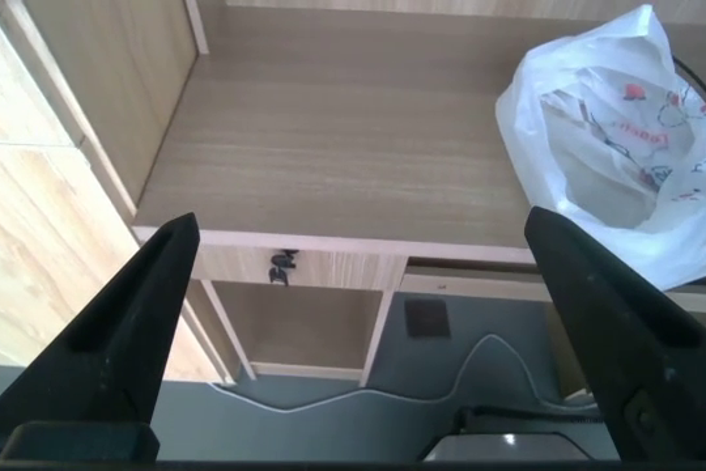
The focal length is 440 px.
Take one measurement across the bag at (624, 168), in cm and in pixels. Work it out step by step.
Physical size ≈ 29.6 cm
Endpoints: (574, 36), (670, 288)
Size in the image = √((670 − 574)² + (288 − 36)²) = 270 px
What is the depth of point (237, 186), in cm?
51.0
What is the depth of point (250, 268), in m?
0.558
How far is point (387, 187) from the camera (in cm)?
51.2
